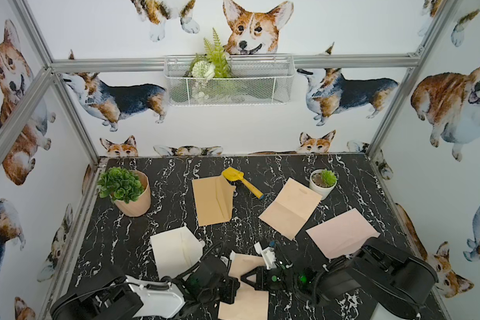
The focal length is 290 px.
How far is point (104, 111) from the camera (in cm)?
109.5
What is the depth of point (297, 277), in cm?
73.6
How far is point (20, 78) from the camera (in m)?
0.817
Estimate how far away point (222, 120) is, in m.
1.143
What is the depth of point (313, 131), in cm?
119.1
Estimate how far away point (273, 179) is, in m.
1.166
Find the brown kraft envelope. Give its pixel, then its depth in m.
(214, 196), 1.105 m
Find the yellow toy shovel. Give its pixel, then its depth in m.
(233, 175), 1.151 m
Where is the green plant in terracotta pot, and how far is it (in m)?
(130, 190), 0.929 m
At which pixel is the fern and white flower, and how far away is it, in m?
(208, 66), 0.833 m
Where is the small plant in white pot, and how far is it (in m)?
(324, 181), 1.027 m
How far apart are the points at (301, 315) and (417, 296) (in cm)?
41.7
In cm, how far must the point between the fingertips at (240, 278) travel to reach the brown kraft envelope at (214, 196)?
33.2
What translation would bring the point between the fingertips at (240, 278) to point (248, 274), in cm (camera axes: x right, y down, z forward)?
2.2, -1.9, -2.3
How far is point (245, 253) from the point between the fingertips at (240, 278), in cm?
9.0
